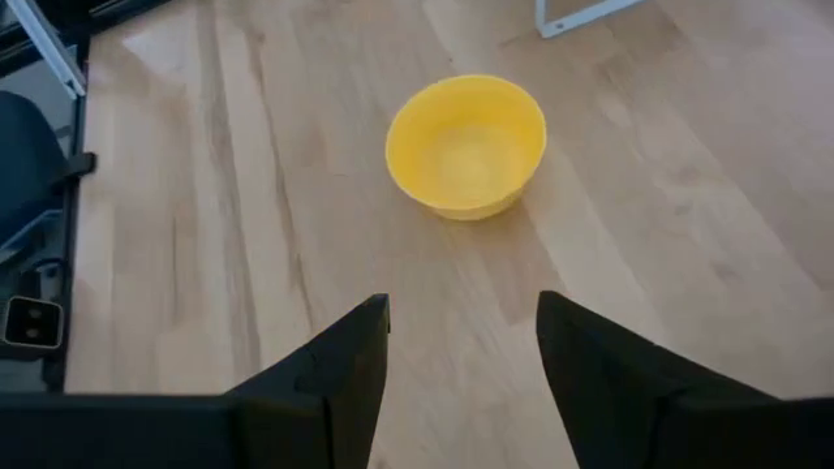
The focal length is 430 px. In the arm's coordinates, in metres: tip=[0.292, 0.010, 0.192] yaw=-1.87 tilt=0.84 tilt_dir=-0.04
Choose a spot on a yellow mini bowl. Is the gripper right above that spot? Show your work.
Yellow mini bowl: at (467, 132)
Going straight down, the gripper lands at: (515, 389)
Gap right in the picture ≈ -0.020 m
Gap up in the picture ≈ 0.208 m
Picture right, in the arm's axes = (cos(yaw), sin(yaw)) = (cos(-1.87), sin(-1.87)) = (-0.295, -0.956)
Picture up, in the arm's axes = (-sin(yaw), cos(yaw)) = (0.956, -0.295)
Move = gap right × picture right + gap up × picture up = -0.020 × (-0.295, -0.956) + 0.208 × (0.956, -0.295) = (0.205, -0.042) m
Target = tip + move = (0.292, 0.010) + (0.205, -0.042) = (0.497, -0.032) m
Length of the move = √(0.205² + (-0.042)²) = 0.209 m
Lined up (within 0.02 m)? 0.209 ≥ 0.02, so no
